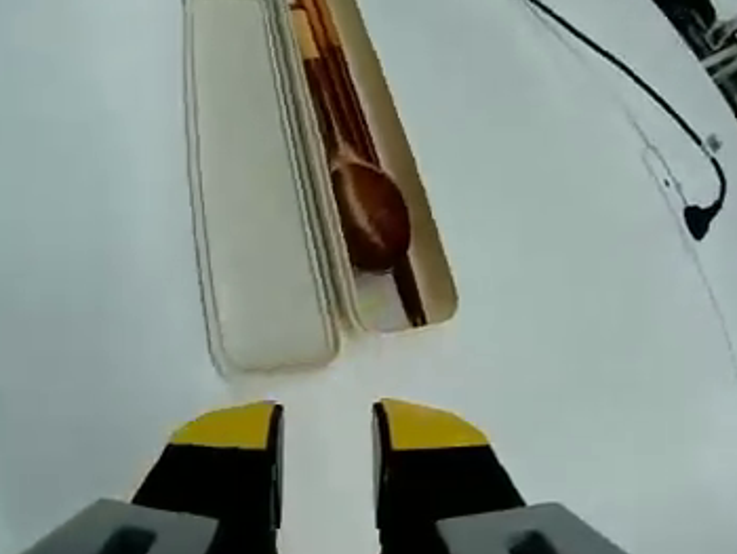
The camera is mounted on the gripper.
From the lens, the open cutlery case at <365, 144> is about 0.224 metres away.
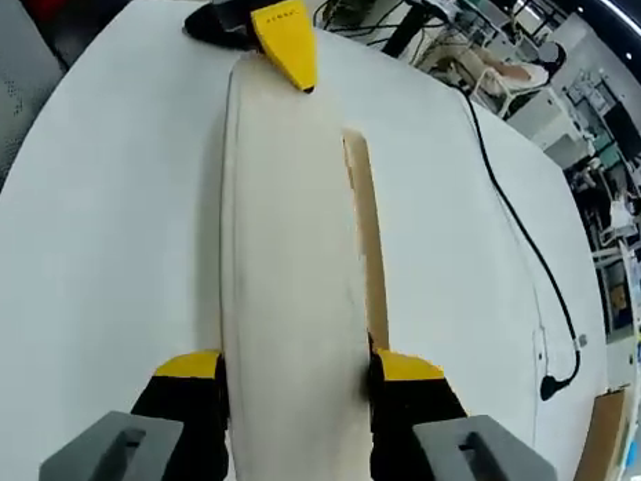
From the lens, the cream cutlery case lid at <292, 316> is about 0.104 metres away.
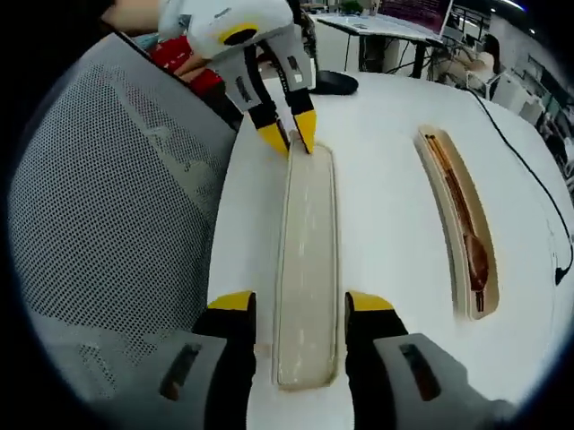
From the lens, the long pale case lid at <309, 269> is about 0.135 metres away.
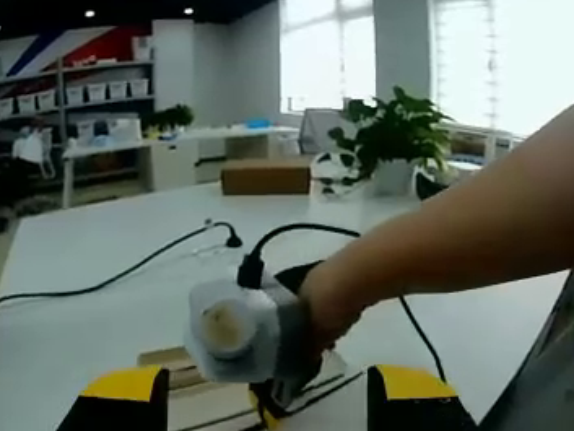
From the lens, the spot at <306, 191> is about 1.137 metres away.
